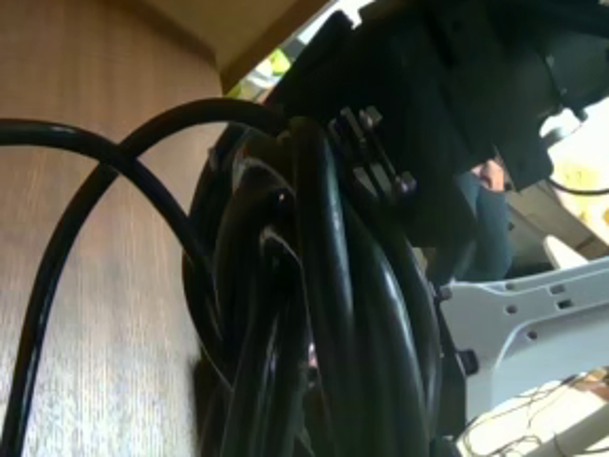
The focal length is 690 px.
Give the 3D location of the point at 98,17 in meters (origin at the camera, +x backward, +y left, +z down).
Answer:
(-0.702, 0.196, -0.205)

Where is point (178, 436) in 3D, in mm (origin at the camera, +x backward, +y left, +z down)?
(-442, 76, 130)

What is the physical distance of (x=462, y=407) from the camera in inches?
14.21

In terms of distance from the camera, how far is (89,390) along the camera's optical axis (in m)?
0.42

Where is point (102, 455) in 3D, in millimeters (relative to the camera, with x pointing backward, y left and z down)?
(-395, 109, 125)

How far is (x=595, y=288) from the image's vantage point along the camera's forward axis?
14.46 inches

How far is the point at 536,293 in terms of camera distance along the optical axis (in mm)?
373

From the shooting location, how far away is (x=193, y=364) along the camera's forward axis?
0.49 m

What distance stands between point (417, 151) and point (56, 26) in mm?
530

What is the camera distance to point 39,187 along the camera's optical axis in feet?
1.62

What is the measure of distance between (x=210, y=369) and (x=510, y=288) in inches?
8.99

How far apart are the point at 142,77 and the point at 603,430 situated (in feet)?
3.97

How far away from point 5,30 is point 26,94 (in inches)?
2.72

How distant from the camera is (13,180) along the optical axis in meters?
0.48

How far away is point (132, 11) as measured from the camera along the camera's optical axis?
2.513 ft

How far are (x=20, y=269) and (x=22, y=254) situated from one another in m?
0.01

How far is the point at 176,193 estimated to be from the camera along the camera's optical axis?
0.60 meters
